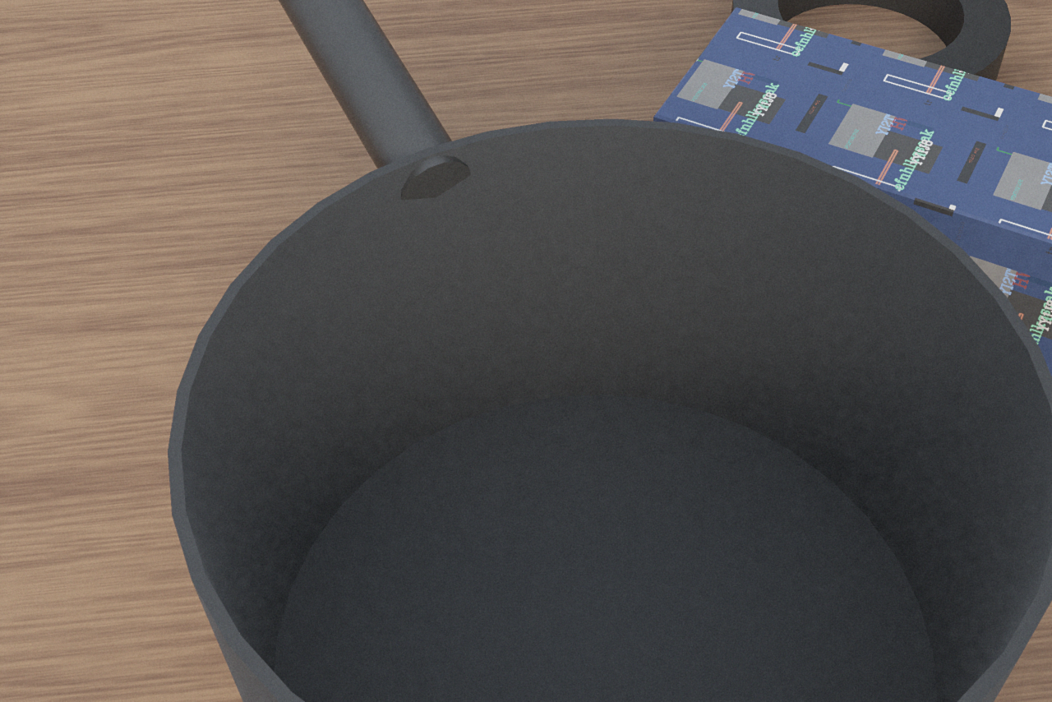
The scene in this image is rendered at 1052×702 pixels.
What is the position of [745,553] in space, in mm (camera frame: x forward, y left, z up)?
(410, -66, -61)

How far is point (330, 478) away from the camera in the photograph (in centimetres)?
41.1

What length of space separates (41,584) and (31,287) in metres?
0.13

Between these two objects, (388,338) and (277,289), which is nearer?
(277,289)

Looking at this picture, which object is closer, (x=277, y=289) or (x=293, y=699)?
(x=293, y=699)

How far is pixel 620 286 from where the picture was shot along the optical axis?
1.362 ft

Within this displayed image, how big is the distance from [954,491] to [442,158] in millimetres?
164

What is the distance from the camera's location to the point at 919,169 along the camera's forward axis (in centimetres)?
42.6

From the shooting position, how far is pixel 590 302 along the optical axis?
1.379ft

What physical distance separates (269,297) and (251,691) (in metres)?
0.11

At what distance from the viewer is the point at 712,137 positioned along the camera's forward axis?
1.207 feet

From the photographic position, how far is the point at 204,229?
1.688 ft

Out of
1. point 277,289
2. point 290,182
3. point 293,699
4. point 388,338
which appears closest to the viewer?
point 293,699

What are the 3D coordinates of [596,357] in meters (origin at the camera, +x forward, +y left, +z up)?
(0.439, -0.023, -0.002)

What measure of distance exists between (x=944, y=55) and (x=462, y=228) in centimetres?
25.4

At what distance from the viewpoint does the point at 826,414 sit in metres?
0.41

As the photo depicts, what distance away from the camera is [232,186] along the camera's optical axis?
531mm

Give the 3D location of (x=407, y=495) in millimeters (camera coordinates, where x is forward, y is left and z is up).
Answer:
(426, 37, -45)

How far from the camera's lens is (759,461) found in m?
0.43

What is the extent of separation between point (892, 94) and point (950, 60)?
4.02 inches

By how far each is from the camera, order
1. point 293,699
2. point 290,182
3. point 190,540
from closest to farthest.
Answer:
1. point 293,699
2. point 190,540
3. point 290,182

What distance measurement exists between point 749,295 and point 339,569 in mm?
147

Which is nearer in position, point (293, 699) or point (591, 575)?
point (293, 699)
